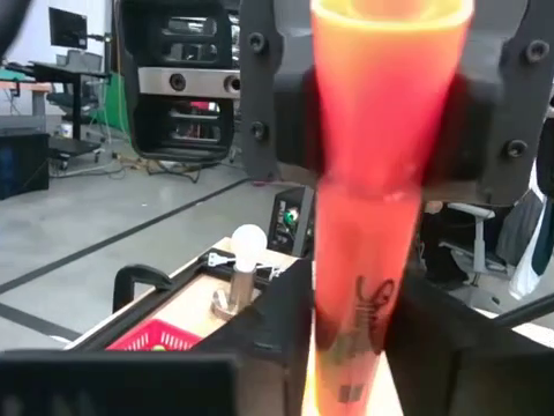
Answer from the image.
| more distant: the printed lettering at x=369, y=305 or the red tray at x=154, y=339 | red tray |
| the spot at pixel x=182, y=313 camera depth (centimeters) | 62.1 |
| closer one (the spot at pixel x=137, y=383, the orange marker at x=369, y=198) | spot at pixel x=137, y=383 |
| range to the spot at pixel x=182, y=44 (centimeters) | 12.9 |
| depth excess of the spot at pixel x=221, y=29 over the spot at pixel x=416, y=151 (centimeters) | 6.7 |
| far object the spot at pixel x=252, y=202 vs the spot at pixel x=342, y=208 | spot at pixel x=252, y=202 |
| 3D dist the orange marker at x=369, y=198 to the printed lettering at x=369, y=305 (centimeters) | 2.7 |
